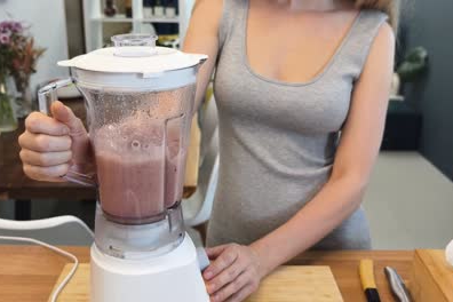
Has the spot at x=201, y=45 got more than 3 feet of space between it and the camera? Yes or no?
Answer:
yes
depth of the blender handle
Answer:
3.5 feet
Tell me: the vase seen at x=4, y=108 or the blender jug, which is nearer the camera?
Answer:
the blender jug
distance the blender lid cap seen at x=135, y=57 and the vase seen at x=4, y=108
Answer:
5.4 feet
Distance from camera to the spot at x=5, y=34: does it exceed 6.4 feet? Yes or no?
Answer:
yes
Camera distance of the blender lid cap?
Answer:
3.3 feet
Estimate the distance from the camera to the spot at x=30, y=160.
Answer:
3.5 feet
Find the distance between the spot at x=310, y=156 and the camera.
Answer:
4.8 feet
